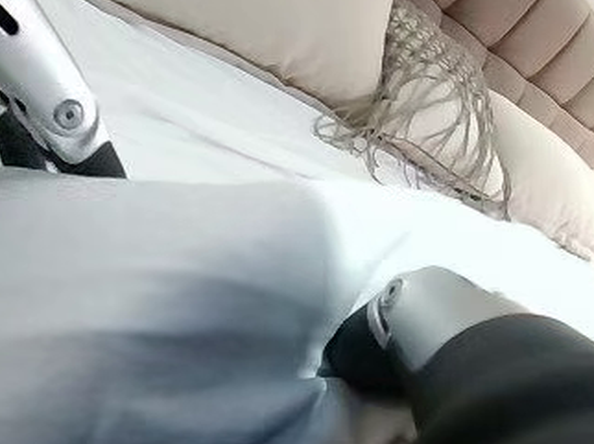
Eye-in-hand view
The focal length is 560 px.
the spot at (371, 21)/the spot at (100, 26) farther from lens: spot at (371, 21)
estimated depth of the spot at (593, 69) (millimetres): 1574
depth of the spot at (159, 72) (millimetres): 666
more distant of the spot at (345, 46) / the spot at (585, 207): spot at (585, 207)
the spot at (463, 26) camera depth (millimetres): 1352
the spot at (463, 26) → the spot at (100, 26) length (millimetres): 931
